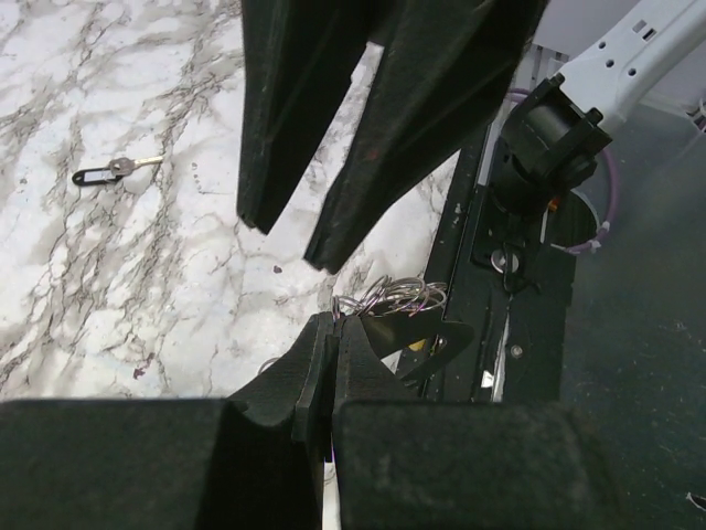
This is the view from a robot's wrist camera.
1. Is the point at <551, 191> nearer to the point the photo was taken from than the point at <147, 104>? Return a boolean.
True
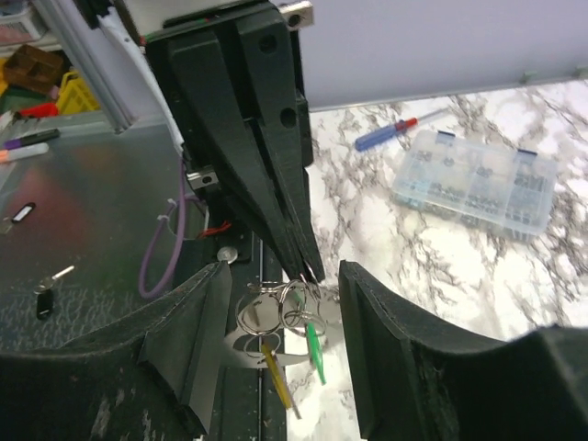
2. Is the point at <28, 121> nearer to the point the photo was taken from than the point at <181, 256>? Return a boolean.
False
